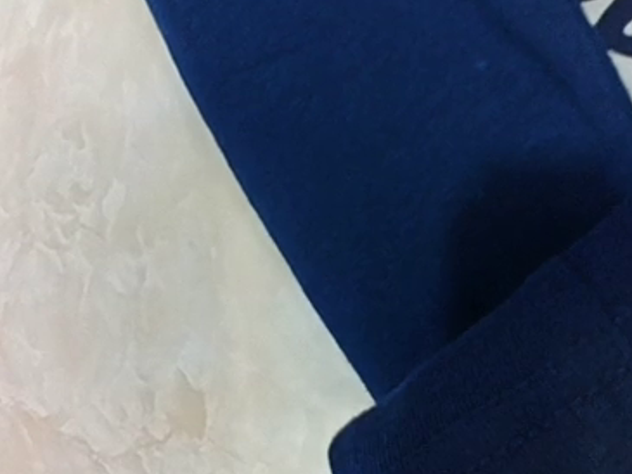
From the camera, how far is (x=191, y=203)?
0.156m

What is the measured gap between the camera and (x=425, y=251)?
0.116 m

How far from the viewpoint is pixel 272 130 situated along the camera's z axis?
12.5 centimetres

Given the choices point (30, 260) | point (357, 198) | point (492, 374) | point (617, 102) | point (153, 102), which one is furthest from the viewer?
point (30, 260)

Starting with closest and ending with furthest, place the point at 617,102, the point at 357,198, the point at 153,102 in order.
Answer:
1. the point at 617,102
2. the point at 357,198
3. the point at 153,102

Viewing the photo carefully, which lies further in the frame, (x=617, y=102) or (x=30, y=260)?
(x=30, y=260)

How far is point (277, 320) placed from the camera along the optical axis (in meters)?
0.147

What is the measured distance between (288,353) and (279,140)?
0.054 m

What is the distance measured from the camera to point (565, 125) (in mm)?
100

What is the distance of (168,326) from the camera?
0.538ft

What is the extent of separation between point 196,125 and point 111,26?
0.048m

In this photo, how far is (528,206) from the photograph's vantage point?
4.18 inches

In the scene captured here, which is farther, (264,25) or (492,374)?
(264,25)

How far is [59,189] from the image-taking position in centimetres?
18.1

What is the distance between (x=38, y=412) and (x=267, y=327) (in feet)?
0.374

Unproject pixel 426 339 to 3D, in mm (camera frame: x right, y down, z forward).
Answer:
(22, 21, 118)

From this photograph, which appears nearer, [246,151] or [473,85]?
[473,85]

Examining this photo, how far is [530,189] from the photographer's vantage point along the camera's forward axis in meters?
0.106

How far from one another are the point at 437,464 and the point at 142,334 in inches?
4.60

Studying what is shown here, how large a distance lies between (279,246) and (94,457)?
0.117m

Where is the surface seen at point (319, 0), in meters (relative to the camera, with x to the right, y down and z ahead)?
(0.000, -0.049, 0.115)

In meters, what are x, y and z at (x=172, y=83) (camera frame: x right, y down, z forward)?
(-0.040, -0.042, 0.156)

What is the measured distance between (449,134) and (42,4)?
155mm
